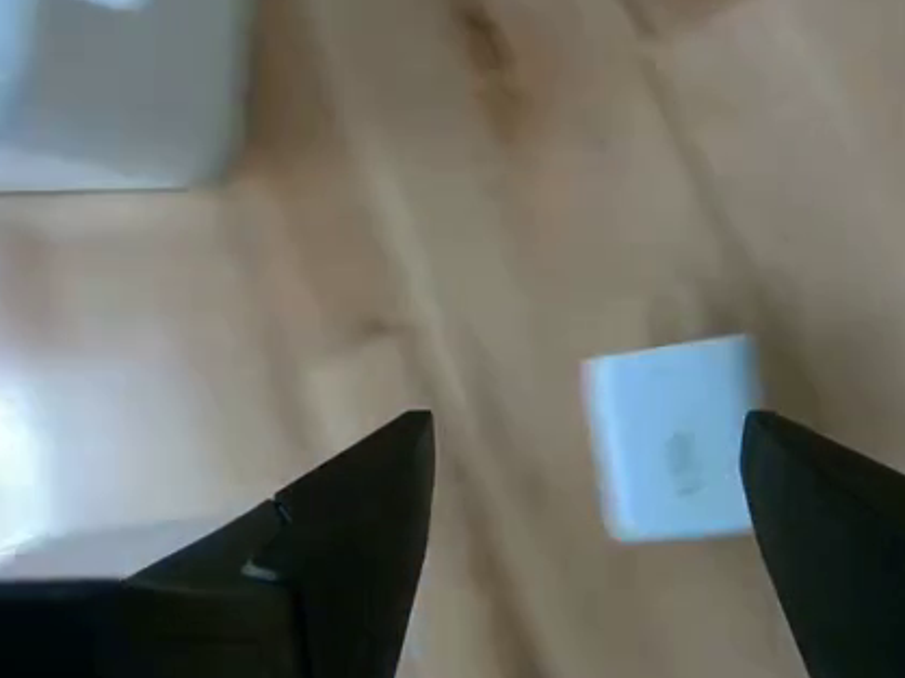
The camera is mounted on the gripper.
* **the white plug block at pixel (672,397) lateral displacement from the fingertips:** right: 2.0 cm
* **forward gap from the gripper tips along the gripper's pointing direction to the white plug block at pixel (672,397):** 5.1 cm
